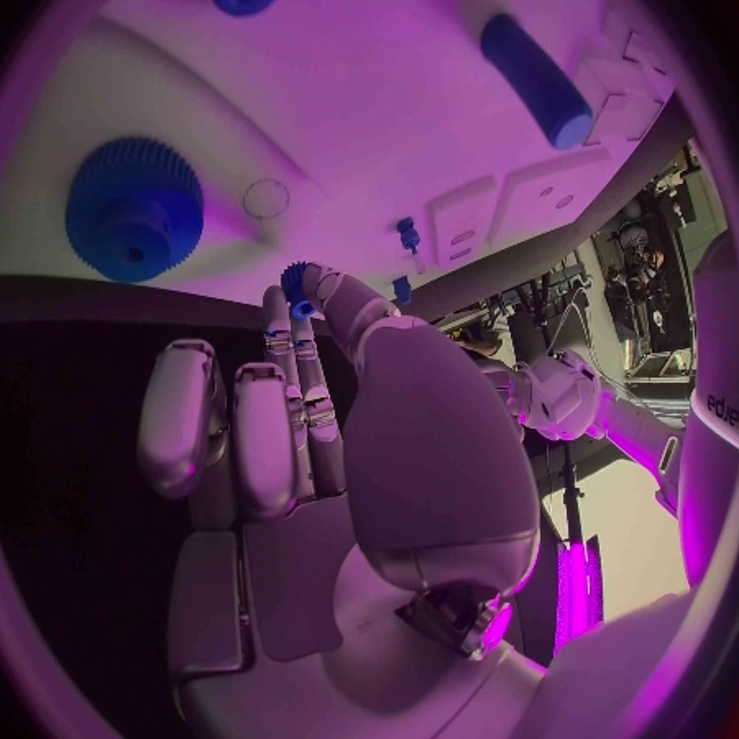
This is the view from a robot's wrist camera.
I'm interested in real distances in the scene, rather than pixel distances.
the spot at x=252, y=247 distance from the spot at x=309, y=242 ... 4cm
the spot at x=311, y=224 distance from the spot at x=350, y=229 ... 3cm
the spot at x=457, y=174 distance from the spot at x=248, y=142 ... 12cm
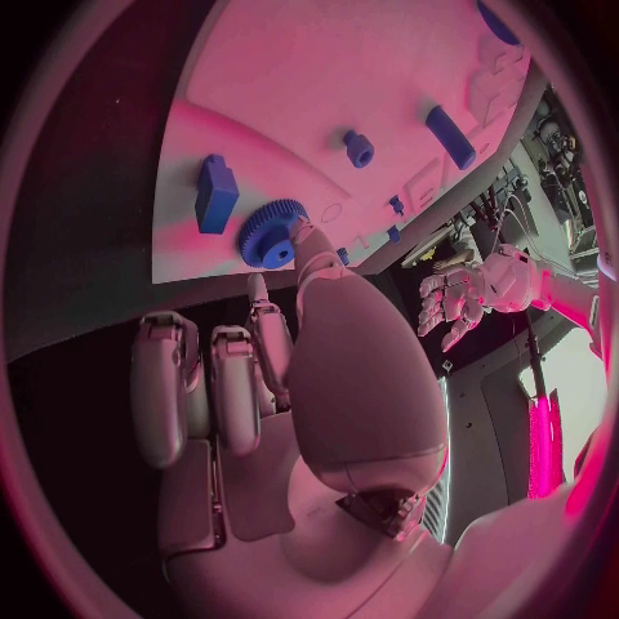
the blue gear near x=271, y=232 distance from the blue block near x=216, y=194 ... 6cm
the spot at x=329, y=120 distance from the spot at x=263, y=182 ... 5cm
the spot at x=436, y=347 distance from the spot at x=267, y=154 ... 293cm
